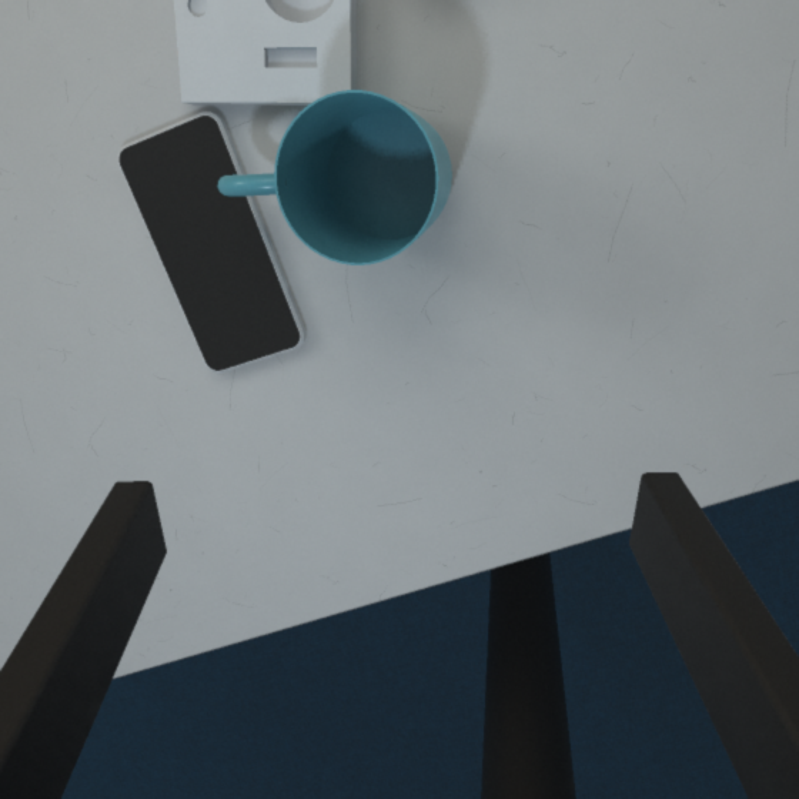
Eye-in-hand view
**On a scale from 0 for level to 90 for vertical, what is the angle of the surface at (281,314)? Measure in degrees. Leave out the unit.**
0

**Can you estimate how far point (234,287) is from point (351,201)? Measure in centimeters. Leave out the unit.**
8.9

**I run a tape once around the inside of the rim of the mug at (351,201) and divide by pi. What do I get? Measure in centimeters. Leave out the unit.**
7.3

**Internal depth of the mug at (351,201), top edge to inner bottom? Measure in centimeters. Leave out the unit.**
9.2

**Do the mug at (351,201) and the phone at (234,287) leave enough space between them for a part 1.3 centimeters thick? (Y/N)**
Y

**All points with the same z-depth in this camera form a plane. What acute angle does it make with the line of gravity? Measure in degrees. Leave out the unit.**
69

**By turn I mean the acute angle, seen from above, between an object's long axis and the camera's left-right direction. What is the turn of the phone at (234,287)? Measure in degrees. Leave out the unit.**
71

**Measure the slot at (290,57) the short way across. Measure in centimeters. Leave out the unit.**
1.0

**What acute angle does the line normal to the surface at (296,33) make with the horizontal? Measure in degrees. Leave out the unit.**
90

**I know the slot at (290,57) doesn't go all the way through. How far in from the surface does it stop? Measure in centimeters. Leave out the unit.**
0.6

